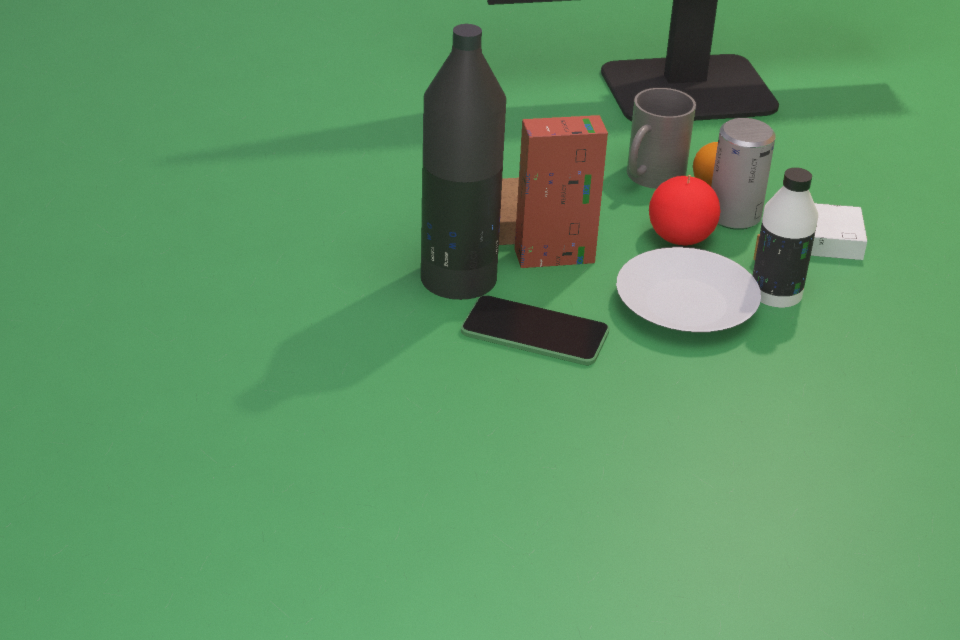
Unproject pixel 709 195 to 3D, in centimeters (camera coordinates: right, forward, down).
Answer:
(26.8, 179.5, -14.6)

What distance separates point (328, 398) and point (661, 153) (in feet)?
1.89

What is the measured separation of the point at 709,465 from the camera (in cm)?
152.1

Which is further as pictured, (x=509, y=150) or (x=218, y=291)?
(x=509, y=150)

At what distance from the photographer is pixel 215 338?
1655 millimetres

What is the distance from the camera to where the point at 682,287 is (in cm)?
175.7

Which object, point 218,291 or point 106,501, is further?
point 218,291

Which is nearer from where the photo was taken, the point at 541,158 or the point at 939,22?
the point at 541,158

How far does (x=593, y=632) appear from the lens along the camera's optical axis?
134.1cm

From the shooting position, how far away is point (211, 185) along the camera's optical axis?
190.2cm

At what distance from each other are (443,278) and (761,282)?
359 mm

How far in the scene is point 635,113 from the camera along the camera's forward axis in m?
1.90

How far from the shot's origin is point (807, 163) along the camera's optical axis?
78.67 inches

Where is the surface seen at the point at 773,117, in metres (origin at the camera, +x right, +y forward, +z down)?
(0.400, 2.093, -0.276)

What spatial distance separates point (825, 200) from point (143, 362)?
2.852 feet

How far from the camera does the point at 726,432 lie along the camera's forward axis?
5.125 feet

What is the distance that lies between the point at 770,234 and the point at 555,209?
0.793ft
